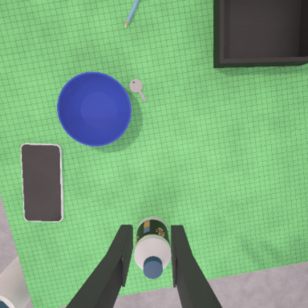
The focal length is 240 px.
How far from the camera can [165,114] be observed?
17.95 inches

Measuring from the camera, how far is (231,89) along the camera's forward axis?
1.476ft

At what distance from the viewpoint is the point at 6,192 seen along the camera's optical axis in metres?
0.476

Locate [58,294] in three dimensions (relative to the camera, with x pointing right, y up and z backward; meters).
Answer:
(-0.199, -0.294, -0.512)

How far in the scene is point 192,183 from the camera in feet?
1.567

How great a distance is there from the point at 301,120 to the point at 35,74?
0.506 meters

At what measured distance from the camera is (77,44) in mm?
435

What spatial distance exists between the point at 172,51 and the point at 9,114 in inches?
12.51

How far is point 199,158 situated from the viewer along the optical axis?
470mm

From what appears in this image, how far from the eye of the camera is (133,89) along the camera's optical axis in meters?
0.444

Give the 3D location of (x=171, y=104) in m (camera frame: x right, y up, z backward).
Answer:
(0.033, 0.093, -0.453)

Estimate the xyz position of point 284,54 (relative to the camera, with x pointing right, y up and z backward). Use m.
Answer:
(0.242, 0.184, -0.438)

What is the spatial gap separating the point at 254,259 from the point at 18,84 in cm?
57.9

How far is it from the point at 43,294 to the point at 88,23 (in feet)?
1.769

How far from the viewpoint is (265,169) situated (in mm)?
475

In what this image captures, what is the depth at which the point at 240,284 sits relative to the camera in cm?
144.4

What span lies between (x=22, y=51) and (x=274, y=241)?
610 millimetres
